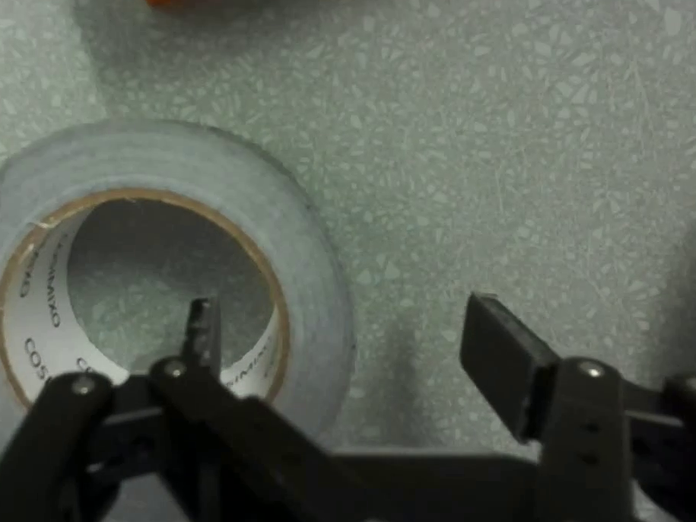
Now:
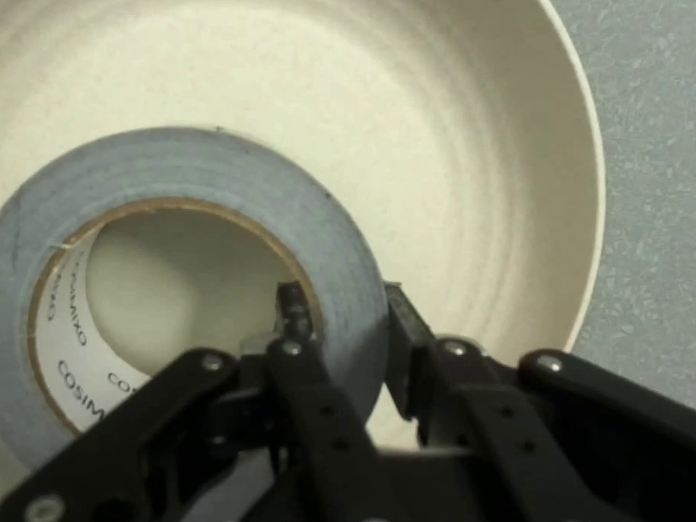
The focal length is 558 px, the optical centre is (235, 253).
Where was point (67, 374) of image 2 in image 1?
moved
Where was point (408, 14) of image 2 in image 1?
out of view
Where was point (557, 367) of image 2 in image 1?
on the gripper
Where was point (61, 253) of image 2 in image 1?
moved
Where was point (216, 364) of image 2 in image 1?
on the gripper
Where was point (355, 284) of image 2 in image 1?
moved
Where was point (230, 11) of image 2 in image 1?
out of view
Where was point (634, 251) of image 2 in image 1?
out of view
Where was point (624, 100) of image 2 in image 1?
out of view
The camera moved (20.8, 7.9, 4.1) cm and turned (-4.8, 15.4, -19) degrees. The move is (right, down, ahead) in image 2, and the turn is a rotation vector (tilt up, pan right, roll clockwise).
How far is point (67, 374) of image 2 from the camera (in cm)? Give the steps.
Match in image 1: it moved, so can't triangulate
Depth by eye: about 17.0 cm
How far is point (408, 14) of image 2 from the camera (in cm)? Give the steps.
Match in image 1: out of view, so can't triangulate
Depth by eye: about 18.5 cm
